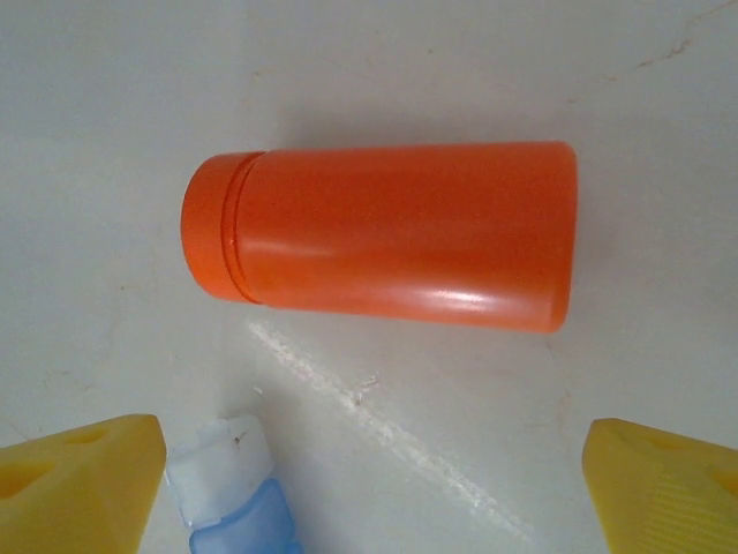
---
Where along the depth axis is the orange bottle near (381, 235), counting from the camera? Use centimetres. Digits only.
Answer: 11.3
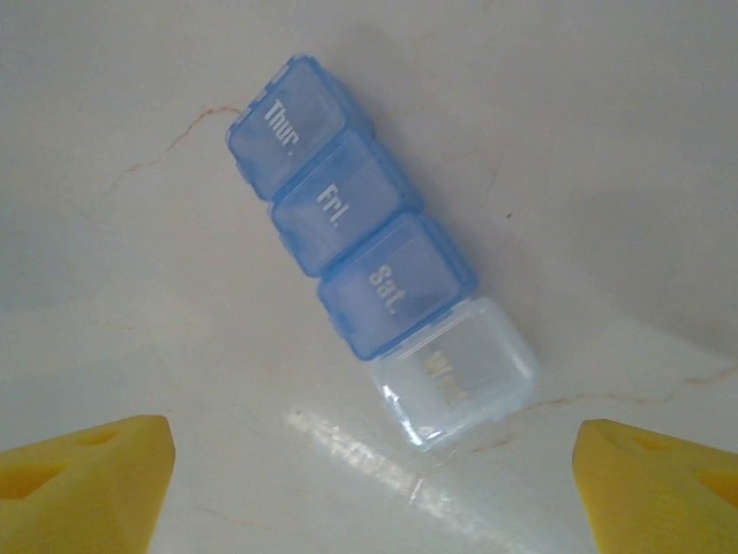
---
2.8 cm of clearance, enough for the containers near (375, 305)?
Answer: No
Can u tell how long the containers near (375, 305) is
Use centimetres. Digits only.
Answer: 11.4
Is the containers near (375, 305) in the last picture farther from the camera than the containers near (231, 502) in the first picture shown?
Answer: No
